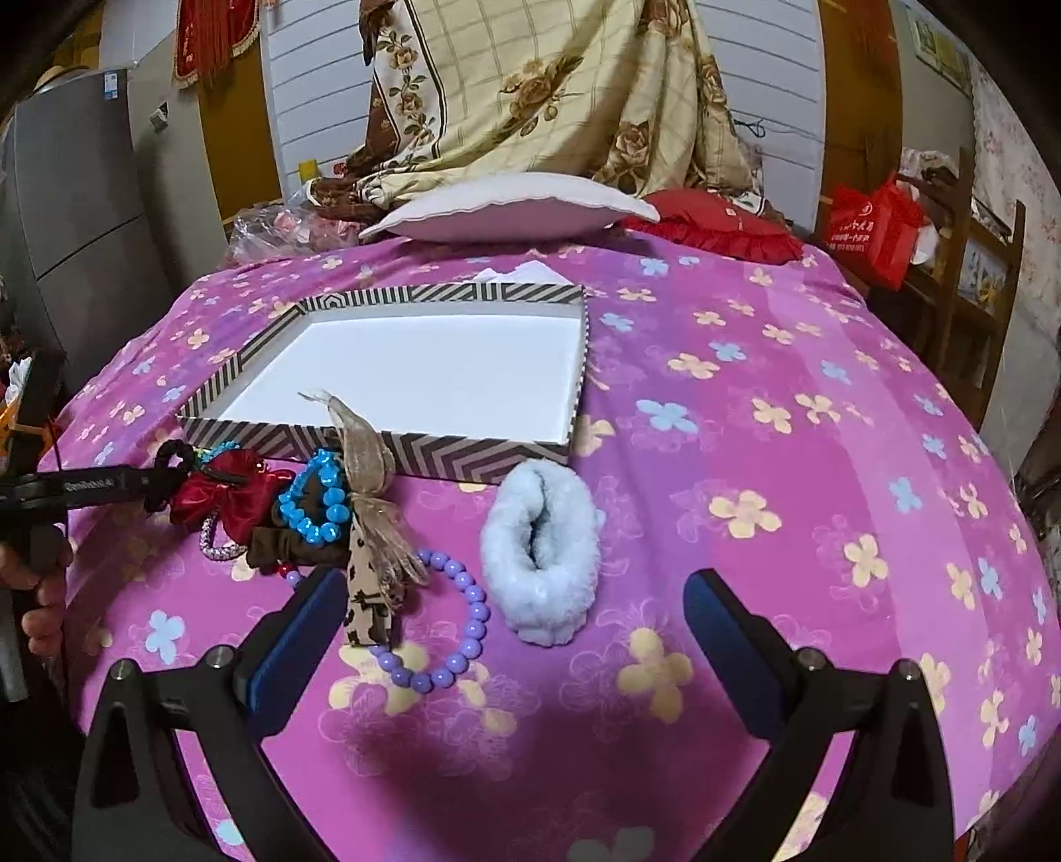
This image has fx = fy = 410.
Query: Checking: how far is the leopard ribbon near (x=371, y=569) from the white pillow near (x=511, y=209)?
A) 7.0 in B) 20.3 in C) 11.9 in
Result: B
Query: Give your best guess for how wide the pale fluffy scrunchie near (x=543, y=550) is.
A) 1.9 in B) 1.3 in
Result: A
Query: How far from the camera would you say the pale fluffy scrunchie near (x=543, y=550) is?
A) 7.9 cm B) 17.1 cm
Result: B
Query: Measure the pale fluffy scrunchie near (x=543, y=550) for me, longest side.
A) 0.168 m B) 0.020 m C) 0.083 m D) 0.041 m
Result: C
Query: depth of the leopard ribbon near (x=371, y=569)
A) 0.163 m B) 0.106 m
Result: A
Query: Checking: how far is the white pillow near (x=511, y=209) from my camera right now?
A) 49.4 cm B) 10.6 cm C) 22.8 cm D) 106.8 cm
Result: A
